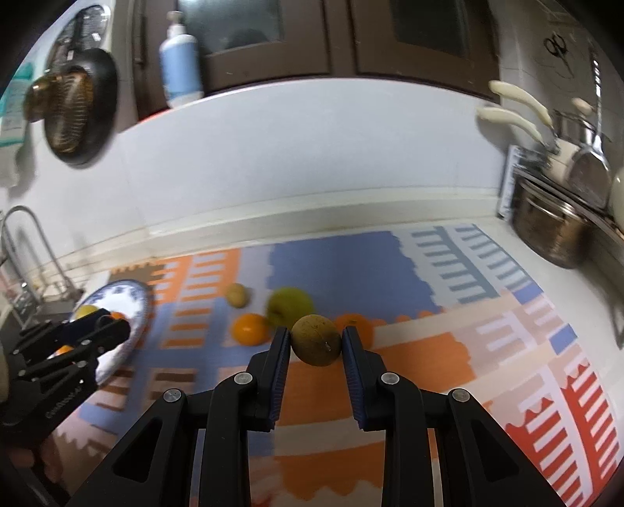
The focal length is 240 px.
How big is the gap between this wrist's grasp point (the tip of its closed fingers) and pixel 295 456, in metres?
0.10

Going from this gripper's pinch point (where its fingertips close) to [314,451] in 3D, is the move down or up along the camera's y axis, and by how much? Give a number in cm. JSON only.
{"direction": "down", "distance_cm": 9.8}

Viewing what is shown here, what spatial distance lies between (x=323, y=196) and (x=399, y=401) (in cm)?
34.9

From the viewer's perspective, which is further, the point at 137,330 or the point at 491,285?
the point at 491,285

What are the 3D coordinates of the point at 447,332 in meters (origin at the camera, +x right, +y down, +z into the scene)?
(0.135, 0.065, 0.213)

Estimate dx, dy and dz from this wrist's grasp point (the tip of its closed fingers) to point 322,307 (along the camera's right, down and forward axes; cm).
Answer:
(0.6, 0.6, 13.0)

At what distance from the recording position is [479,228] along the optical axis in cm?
35.9

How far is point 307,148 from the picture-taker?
1.063 ft

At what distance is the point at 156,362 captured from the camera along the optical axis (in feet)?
0.67

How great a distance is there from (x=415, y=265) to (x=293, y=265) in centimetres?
16.4

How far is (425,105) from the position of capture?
28.8 centimetres

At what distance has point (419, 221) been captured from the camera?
39.1 centimetres

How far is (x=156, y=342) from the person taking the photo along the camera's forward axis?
0.23 m

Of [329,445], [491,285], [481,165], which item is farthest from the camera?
[481,165]

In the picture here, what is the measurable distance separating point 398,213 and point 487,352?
0.27m

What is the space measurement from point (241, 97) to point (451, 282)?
1.236ft

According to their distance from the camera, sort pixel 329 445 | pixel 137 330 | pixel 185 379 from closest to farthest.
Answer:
pixel 329 445
pixel 185 379
pixel 137 330

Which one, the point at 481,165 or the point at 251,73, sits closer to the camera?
the point at 251,73

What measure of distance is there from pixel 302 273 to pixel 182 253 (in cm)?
23.1

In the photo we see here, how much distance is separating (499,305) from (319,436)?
246 millimetres

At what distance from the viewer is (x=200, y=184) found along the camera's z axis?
33.4 cm

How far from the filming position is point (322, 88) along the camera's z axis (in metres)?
0.27

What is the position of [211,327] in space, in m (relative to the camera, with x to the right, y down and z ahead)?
(-0.116, 0.066, 0.246)

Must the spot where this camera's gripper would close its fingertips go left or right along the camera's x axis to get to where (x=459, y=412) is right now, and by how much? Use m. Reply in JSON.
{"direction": "right", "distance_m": 0.041}

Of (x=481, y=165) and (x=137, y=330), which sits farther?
(x=481, y=165)

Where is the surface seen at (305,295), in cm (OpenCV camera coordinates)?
(-0.9, 2.5, 22.1)

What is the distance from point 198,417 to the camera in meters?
0.06
